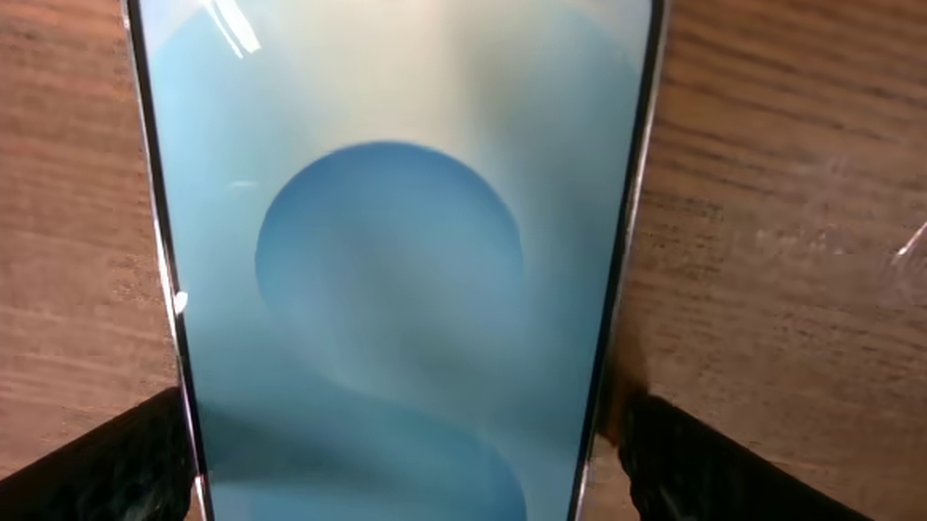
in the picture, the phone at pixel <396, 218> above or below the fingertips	above
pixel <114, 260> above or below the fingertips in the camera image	above
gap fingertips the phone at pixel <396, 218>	4.1 cm
